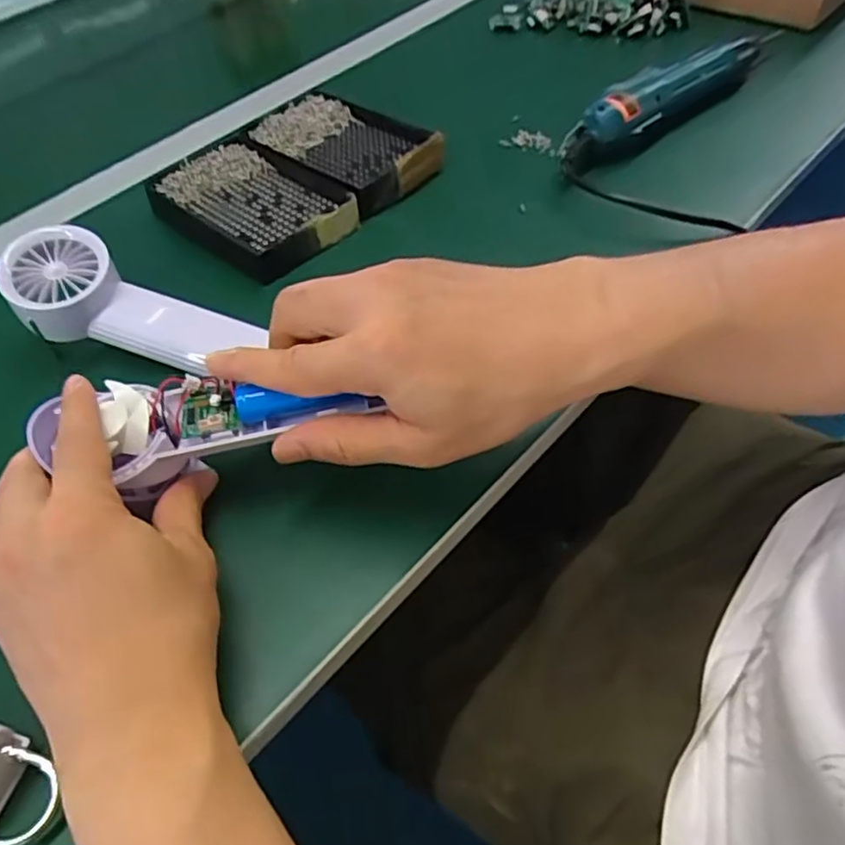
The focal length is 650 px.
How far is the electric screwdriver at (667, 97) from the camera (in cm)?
51.3
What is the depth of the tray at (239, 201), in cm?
47.5
